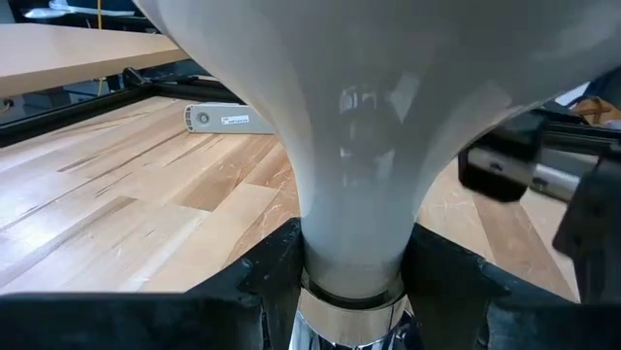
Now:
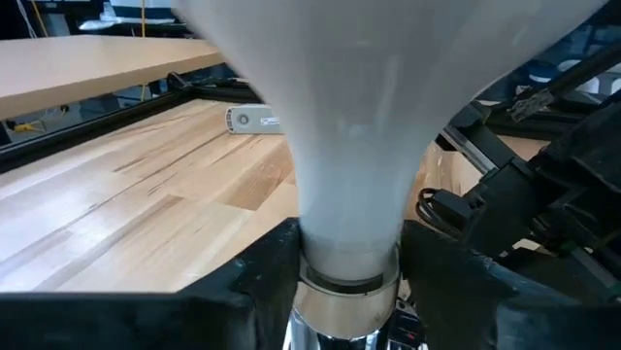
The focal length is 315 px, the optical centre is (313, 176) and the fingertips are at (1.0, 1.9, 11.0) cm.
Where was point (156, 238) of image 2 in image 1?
[104, 242]
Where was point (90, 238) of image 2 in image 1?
[27, 244]
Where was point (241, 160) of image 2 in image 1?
[199, 160]
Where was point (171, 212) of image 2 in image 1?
[121, 214]
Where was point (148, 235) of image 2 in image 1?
[95, 239]
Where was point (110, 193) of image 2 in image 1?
[52, 195]
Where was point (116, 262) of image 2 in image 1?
[58, 267]
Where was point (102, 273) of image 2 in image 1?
[40, 280]
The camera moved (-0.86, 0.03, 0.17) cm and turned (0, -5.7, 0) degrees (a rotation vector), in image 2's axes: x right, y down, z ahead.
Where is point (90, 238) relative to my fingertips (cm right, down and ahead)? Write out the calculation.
In image 1: (27, 244)
Lens distortion: small
Corrected for the turn = (27, 244) rotated by (0, 5.7, 0) degrees = (80, 239)
Parallax in x = 80 - 90 = -10 px
Pixels from centre = 80 - 313 = -233 px
Depth = (focal length * move right - pixels from centre * move ahead) / parallax = (315 * (-0.86) - (-233) * 0.17) / (-10) = (-270.9 - (-39.61)) / (-10) = -231.29 / (-10) = 23.1 cm
Right of the camera ≈ -16.5 cm
Down from the camera ≈ 4.6 cm
From the fingertips = (right, down, depth) - fingertips = (-16.5, 4.6, 23.1) - (1.0, 1.9, 11.0) = (-17.5, 2.7, 12.1) cm
Between the fingers? no
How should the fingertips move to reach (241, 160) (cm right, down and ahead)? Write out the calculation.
In image 1: (199, 160)
Lens distortion: small
Corrected for the turn = (199, 160) rotated by (0, 5.7, 0) degrees = (233, 160)
Parallax in x = 233 - 241 = -8 px, too small to triangulate
Depth by eye ≈ 33.9 cm
Right of the camera = (x - centre x) * depth / focal length = (241 - 313) * 33.9 / 315 = -7.7 cm
Down from the camera = (y - centre y) * depth / focal length = (160 - 176) * 33.9 / 315 = -1.7 cm
From the fingertips = (right, down, depth) - fingertips = (-7.7, -1.7, 33.9) - (1.0, 1.9, 11.0) = (-8.7, -3.6, 22.9) cm
Between the fingers? no
